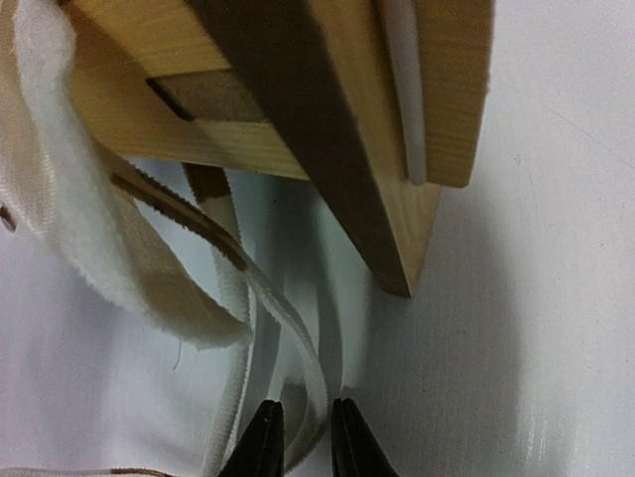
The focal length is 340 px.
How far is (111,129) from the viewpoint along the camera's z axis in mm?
61

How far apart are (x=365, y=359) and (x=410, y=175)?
6.3cm

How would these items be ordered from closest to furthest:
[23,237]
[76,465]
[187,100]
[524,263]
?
[187,100] < [524,263] < [76,465] < [23,237]

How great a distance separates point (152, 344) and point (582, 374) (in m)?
0.16

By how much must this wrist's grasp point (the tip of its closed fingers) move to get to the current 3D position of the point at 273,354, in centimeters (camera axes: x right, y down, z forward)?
(-1.2, -1.3, 1.7)

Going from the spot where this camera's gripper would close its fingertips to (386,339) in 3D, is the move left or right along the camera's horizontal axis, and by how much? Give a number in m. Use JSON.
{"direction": "right", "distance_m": 0.024}

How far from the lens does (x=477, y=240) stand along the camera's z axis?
101 millimetres

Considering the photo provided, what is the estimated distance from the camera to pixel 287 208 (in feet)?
0.42

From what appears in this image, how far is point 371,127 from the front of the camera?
40 millimetres

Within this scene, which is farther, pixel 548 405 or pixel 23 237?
pixel 23 237

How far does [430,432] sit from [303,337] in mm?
51

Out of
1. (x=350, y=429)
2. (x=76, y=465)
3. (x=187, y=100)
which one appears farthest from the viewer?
(x=76, y=465)

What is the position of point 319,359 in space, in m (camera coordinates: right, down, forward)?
(0.003, 0.038, 0.105)

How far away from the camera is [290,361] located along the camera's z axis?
0.11 m

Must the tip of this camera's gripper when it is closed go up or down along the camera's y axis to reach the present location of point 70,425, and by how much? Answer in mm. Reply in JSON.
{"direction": "down", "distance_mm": 44}

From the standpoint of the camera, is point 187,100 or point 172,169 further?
point 172,169

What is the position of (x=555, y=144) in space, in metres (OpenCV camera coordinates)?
(0.091, -0.035, 0.102)

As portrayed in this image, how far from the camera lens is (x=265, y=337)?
0.371ft

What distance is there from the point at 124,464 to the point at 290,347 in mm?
98

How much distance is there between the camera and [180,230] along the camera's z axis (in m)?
0.14

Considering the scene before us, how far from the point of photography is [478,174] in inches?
4.26

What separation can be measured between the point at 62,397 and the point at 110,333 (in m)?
0.06

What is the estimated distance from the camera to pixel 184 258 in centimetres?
13.6

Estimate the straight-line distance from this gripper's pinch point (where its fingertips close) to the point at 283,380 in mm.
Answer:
16

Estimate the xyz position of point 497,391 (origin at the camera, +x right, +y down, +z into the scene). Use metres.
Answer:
(0.055, 0.045, 0.084)

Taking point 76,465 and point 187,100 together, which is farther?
point 76,465

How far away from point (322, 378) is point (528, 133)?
11.5cm
